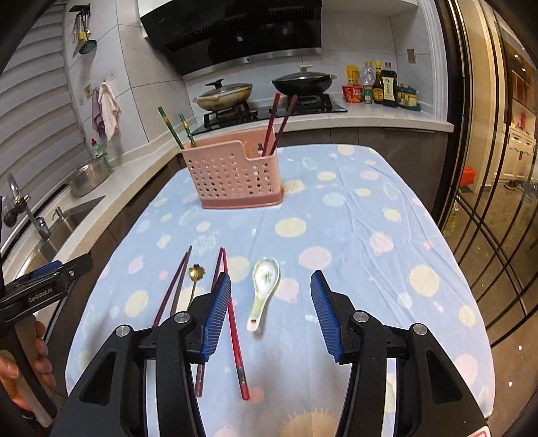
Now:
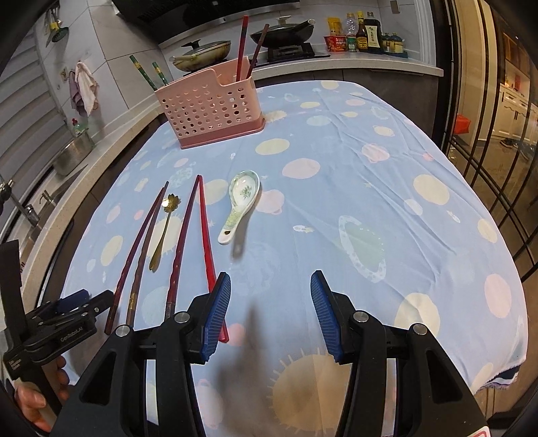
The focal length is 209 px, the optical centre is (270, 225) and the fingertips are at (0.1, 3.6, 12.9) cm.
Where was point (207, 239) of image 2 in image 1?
[233, 318]
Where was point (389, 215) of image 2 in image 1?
[383, 309]
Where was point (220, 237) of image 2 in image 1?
[248, 325]
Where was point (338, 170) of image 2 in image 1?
[347, 263]
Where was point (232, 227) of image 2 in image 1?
[258, 317]
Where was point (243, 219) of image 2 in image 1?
[265, 306]
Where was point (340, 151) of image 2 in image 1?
[350, 242]
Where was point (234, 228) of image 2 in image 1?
[259, 317]
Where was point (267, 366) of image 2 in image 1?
[278, 418]
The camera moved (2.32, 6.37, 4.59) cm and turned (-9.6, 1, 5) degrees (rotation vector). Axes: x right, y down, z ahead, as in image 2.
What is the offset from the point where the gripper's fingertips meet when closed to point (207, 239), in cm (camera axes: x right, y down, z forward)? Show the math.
In image 1: (233, 318)
Lens distortion: too large to triangulate
Estimated depth ≈ 21.5 cm
Right of the camera ≈ -6.7 cm
Down from the camera ≈ 1.4 cm
From the fingertips = (right, down, depth) − fingertips = (-6.7, 1.4, 21.5) − (0.1, 3.6, 12.9) = (-6.8, -2.2, 8.6) cm
Between the fingers? no
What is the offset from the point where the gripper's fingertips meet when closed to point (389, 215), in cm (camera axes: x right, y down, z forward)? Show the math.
In image 1: (383, 309)
Lens distortion: too large to triangulate
Estimated depth ≈ 18.4 cm
Right of the camera ≈ 11.9 cm
Down from the camera ≈ -1.0 cm
From the fingertips = (right, down, depth) − fingertips = (11.9, -1.0, 18.4) − (0.1, 3.6, 12.9) = (11.8, -4.6, 5.5) cm
Between the fingers? no
